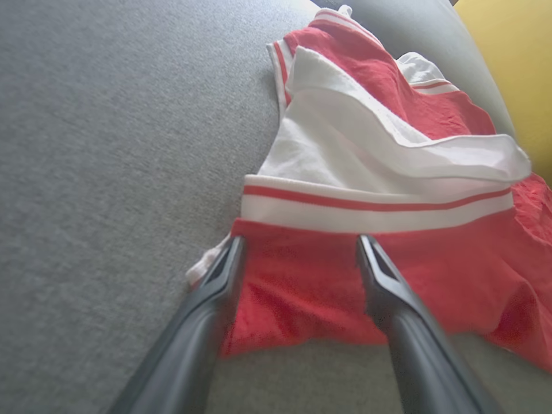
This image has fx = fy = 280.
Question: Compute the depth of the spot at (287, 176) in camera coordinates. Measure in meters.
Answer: 0.114 meters.

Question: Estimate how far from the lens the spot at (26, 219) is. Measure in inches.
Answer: 3.3 inches.

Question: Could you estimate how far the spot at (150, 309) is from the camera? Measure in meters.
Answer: 0.085 meters.

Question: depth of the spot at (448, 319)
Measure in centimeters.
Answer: 12.2 centimeters.

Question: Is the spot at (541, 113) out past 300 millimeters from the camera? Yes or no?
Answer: Yes.

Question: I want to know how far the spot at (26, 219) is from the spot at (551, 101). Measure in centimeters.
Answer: 88.5 centimeters.

